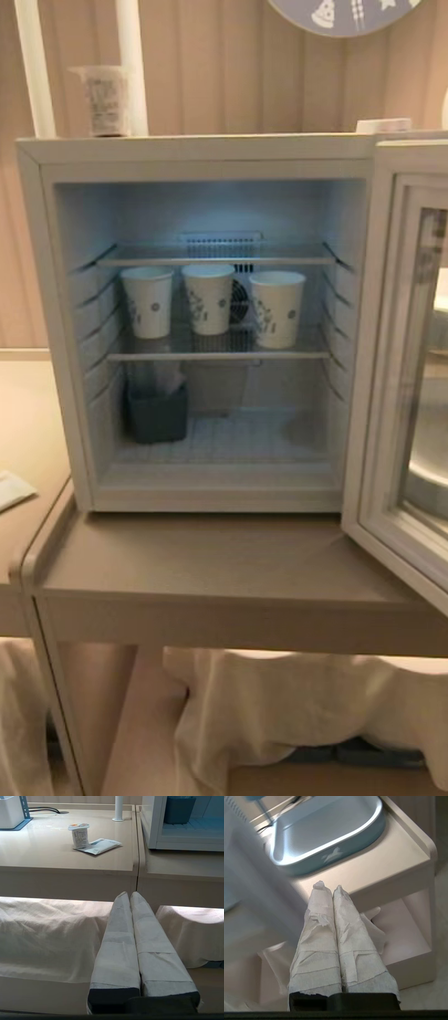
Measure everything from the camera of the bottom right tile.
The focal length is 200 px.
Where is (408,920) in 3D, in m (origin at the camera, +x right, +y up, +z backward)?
(0.305, -0.056, -0.911)

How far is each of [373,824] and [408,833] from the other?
85 millimetres

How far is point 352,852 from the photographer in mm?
538

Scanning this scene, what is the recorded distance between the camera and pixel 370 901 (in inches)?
19.99

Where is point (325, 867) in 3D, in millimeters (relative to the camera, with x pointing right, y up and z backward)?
(-31, 108, -549)

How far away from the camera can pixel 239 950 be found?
0.551 m

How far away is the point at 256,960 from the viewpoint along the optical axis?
1.019 meters

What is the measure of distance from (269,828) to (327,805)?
249mm

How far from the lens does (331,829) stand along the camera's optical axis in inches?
25.59

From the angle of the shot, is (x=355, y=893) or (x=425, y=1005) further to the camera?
(x=425, y=1005)

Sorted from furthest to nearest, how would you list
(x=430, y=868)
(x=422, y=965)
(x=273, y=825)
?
(x=422, y=965) > (x=273, y=825) > (x=430, y=868)

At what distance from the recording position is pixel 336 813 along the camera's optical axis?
2.281 feet

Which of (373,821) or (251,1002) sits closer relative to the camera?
(373,821)

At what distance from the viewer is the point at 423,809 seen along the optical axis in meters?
1.061

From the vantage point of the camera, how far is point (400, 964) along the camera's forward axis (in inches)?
33.37

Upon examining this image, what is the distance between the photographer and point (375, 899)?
50.3 centimetres

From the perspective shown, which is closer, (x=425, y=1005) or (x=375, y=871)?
(x=375, y=871)

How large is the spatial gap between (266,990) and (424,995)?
0.801m

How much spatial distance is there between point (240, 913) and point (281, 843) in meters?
0.278

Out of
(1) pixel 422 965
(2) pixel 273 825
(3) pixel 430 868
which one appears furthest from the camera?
(1) pixel 422 965

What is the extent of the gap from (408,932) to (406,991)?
0.422 m

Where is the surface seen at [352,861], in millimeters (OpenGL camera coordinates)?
(41, 118, -525)

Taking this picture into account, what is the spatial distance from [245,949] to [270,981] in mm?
490
